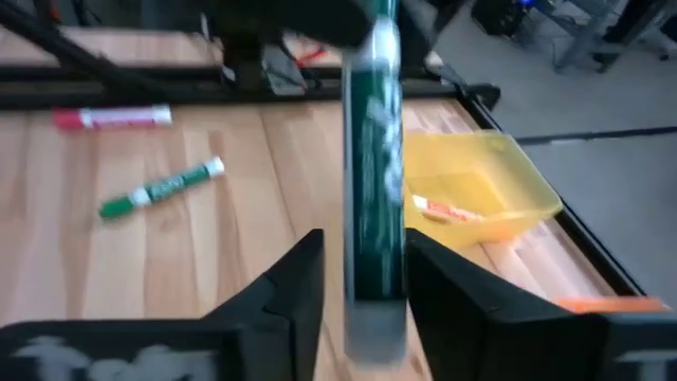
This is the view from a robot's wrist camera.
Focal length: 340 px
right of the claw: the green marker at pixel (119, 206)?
No
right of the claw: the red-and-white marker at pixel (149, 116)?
No
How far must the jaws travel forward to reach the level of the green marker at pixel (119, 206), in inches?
Approx. 8.0 inches
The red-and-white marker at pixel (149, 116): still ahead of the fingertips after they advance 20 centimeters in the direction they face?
Yes
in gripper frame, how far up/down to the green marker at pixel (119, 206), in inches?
Down by 3.0 inches
